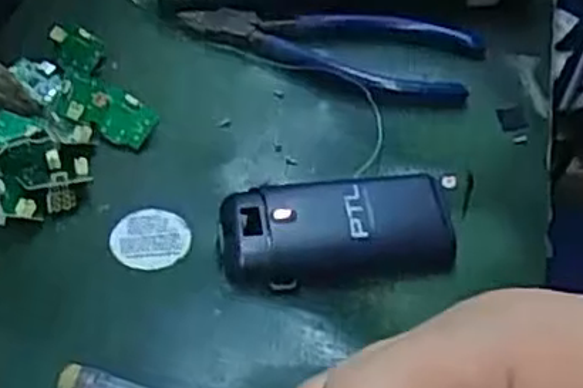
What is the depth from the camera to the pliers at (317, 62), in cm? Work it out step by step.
Edges: (200, 35), (461, 83)
Actual size across the line of sight ≈ 13.6 cm
Apparent size = √((461 − 200)² + (83 − 35)²) = 265 px
Focal length ≈ 850 px
Distance = focal length × actual size / apparent size = 850 × 13.6 / 265 = 43.6 cm
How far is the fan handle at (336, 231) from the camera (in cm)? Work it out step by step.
Edges: (217, 242), (453, 224)
Actual size across the line of sight ≈ 9.9 cm
Apparent size = √((453 − 217)² + (242 − 224)²) = 237 px
Distance = focal length × actual size / apparent size = 850 × 9.9 / 237 = 35.5 cm
